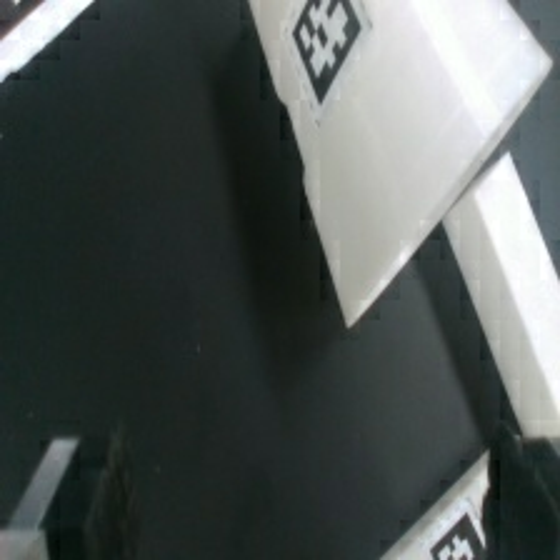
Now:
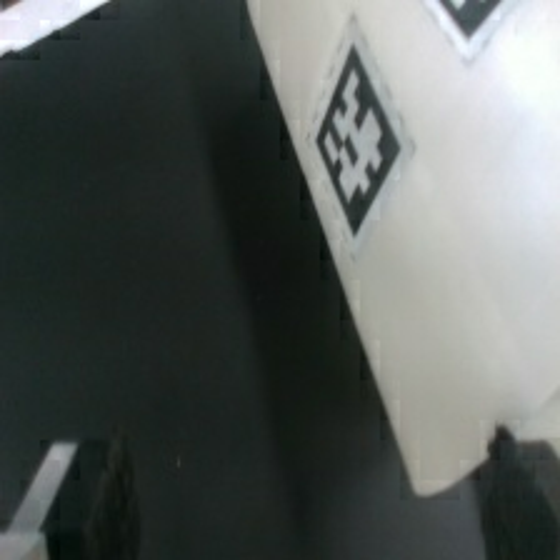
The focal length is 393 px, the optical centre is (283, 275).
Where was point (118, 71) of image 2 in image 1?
[104, 57]
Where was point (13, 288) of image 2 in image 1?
[41, 264]
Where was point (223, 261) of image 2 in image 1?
[213, 182]
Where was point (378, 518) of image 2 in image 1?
[355, 332]
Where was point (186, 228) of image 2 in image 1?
[179, 167]
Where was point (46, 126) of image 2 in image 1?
[49, 122]
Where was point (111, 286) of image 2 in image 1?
[123, 233]
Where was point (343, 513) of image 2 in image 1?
[329, 339]
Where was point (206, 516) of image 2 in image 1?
[225, 381]
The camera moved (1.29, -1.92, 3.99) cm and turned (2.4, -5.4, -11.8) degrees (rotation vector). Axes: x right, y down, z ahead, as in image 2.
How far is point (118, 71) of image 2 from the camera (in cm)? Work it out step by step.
In image 1: (104, 57)
Lens distortion: small, but non-square pixels can throw off triangulation
Depth ≈ 16.6 cm
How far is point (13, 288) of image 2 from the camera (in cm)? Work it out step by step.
In image 1: (41, 264)
Lens distortion: small
Corrected for the turn = (41, 264) rotated by (-2.4, 5.4, 11.8) degrees = (95, 238)
Parallax in x = 95 - 13 = 82 px
Pixels from centre = 95 - 283 = -188 px
Depth = (focal length * move right - pixels from centre * move ahead) / parallax = (393 * 1.29 - (-188) * 3.99) / 82 = (506.97 - (-750.12)) / 82 = 1257.09 / 82 = 15.3 cm
